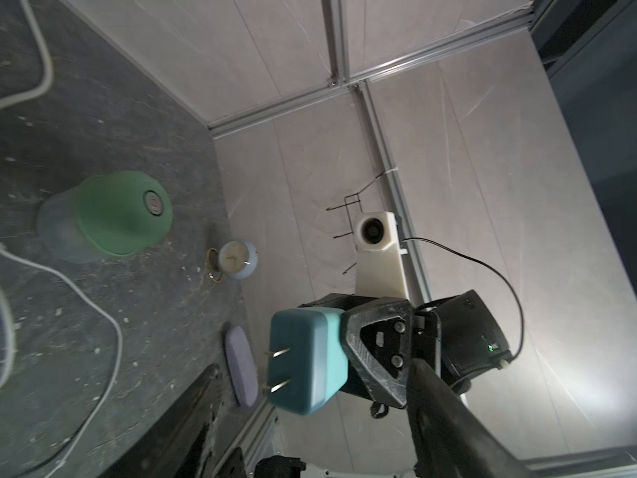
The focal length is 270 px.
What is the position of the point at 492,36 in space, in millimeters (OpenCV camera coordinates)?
(470, -515, 708)

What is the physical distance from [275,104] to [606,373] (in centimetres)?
104.9

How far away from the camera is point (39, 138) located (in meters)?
0.306

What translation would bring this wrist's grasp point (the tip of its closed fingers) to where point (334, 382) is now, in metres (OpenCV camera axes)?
(0.008, 0.019, 0.036)

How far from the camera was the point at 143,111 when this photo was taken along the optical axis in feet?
1.650

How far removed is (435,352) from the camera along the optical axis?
18.7 cm

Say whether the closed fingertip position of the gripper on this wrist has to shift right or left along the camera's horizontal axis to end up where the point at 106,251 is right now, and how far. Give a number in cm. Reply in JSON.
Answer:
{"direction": "left", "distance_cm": 23.0}

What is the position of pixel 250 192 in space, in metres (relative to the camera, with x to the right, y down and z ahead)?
(-0.210, -0.136, 0.811)

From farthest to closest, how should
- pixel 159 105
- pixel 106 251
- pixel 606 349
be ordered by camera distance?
pixel 606 349 > pixel 159 105 > pixel 106 251

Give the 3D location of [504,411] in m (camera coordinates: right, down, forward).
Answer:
(0.450, 0.389, 0.667)

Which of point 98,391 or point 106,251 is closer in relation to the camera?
point 106,251

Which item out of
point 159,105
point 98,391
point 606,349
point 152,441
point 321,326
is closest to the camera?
point 152,441

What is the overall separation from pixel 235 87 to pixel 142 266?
0.499 metres

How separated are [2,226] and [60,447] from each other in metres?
0.209

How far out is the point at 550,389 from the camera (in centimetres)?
65.3

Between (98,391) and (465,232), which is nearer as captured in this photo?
(98,391)

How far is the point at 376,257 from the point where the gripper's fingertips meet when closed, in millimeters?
135

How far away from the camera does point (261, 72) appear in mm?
666

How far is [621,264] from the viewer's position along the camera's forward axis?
0.645 meters

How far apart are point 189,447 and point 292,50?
726 millimetres

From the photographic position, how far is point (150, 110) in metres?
0.526

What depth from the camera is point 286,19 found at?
0.545m

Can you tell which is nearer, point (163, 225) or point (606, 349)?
point (163, 225)

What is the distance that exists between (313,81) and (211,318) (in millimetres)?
638

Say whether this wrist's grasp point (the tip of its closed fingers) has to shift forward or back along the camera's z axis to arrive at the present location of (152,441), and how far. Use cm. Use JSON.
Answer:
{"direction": "back", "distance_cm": 3.1}

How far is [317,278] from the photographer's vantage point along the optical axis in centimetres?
76.2

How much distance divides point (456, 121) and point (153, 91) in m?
0.747
